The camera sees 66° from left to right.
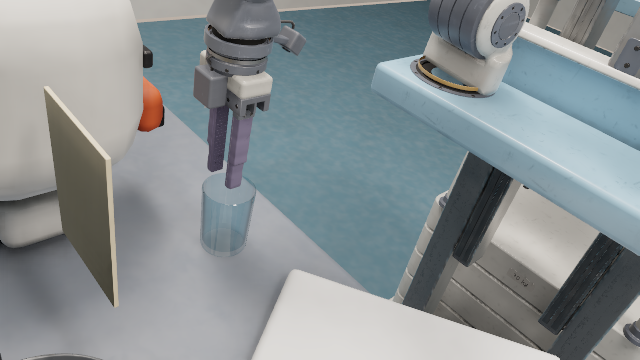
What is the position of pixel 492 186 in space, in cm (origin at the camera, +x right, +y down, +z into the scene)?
(31.9, 1.2, 92.0)

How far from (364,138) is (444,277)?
157.3cm

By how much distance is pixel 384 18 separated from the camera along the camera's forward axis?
446.3 centimetres

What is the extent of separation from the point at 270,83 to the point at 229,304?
0.26 meters

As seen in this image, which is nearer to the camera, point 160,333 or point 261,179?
point 160,333

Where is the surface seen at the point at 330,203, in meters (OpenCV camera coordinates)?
(0.044, 0.099, 2.104)

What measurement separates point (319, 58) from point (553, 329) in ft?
9.01

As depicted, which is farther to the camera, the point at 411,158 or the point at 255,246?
the point at 411,158

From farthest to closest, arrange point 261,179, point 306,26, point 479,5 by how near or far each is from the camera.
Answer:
point 306,26 → point 261,179 → point 479,5

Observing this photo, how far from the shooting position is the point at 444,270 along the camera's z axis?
1072mm

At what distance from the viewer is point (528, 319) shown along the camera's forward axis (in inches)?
42.15

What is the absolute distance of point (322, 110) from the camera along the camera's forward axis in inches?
109.37

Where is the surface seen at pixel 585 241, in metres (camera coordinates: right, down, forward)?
(0.615, 0.142, 1.153)

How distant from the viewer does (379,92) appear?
748 mm

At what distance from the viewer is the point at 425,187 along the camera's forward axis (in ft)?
7.71

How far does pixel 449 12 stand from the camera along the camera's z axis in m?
0.66

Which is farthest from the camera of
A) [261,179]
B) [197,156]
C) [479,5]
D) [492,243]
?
[261,179]

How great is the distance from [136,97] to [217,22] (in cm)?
12.7

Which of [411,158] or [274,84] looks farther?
[274,84]

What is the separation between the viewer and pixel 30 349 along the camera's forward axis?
0.49 m

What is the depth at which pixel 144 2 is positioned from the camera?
10.752 feet

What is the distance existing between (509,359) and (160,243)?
0.44 m

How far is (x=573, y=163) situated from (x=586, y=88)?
0.17 m
